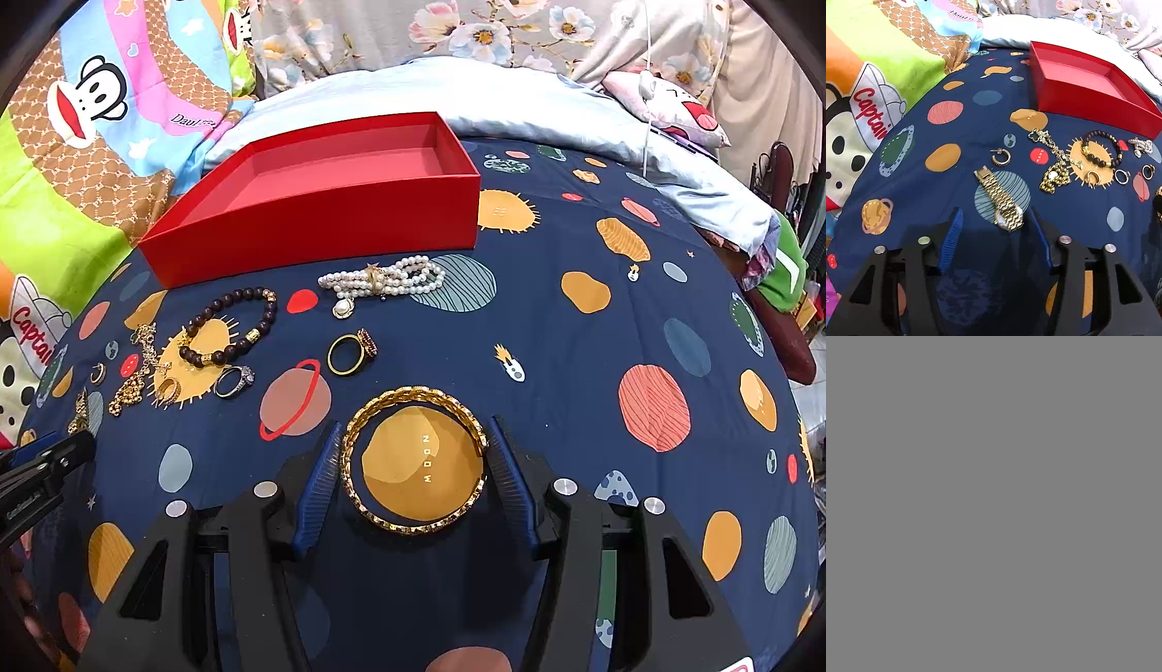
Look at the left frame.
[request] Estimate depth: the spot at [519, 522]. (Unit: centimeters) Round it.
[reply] Approximately 7 cm
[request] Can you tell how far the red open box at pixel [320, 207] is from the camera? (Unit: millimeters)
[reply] Approximately 164 mm
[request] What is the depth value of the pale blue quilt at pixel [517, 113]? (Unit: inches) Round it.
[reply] Approximately 15 in
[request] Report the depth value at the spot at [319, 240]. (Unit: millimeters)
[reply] Approximately 183 mm
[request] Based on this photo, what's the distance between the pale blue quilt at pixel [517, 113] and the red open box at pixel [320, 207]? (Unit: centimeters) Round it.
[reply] Approximately 40 cm
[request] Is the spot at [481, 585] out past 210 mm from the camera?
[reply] No
